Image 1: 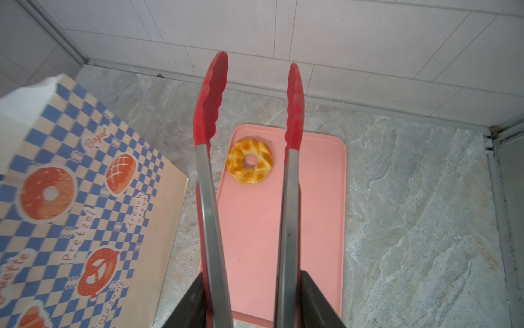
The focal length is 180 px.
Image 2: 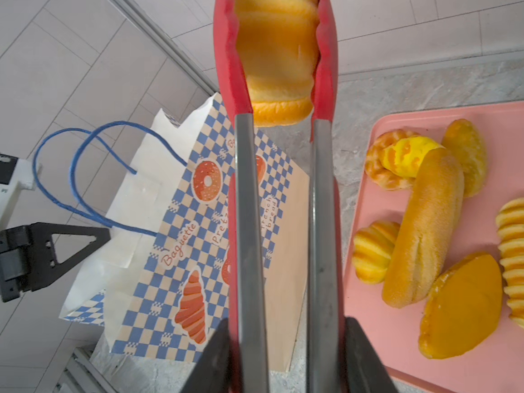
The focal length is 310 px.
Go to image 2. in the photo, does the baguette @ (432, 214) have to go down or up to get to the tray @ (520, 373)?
down
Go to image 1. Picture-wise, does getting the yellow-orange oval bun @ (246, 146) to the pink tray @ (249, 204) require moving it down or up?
down
